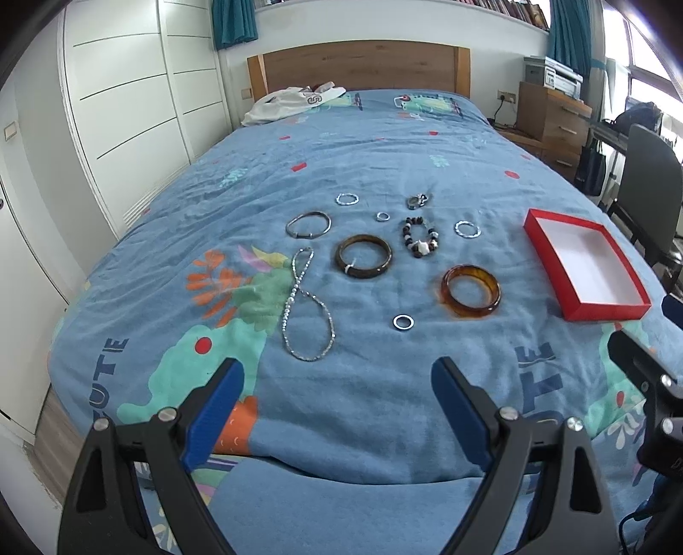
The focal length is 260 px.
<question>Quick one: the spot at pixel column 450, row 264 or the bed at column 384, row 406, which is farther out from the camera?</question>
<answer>spot at pixel column 450, row 264</answer>
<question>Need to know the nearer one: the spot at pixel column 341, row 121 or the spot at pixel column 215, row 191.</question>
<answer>spot at pixel column 215, row 191</answer>
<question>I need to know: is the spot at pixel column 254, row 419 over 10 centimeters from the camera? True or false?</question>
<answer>true</answer>
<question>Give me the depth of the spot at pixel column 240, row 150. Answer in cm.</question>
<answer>80.6</answer>
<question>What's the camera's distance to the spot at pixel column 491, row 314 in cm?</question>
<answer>25.9</answer>
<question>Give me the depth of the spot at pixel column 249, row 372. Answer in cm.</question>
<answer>24.5</answer>
